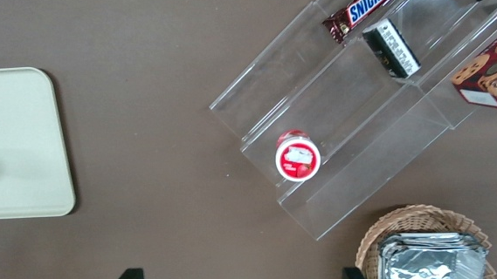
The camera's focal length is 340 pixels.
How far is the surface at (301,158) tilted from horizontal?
2°
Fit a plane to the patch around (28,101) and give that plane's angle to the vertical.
90°
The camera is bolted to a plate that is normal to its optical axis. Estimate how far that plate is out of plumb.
79°
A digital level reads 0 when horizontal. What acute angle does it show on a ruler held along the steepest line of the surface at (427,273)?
3°
